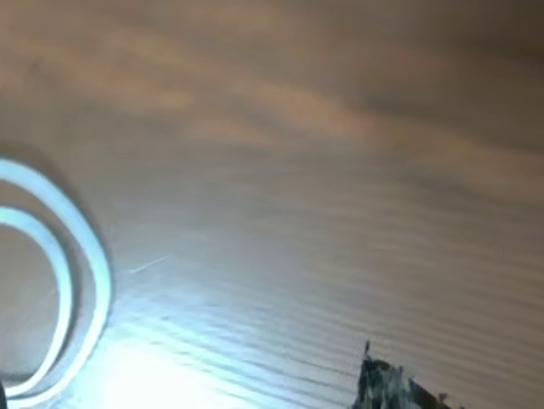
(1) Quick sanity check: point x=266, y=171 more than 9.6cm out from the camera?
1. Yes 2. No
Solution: 1
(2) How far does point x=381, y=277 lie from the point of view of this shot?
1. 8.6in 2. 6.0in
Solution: 1
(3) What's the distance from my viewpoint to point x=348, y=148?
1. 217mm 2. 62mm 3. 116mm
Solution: 1
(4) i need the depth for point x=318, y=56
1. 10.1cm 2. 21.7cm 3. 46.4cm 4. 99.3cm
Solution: 2
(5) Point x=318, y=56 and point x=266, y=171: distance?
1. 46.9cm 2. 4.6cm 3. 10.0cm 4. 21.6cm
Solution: 2
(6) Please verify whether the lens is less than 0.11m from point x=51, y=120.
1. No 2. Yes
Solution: 1
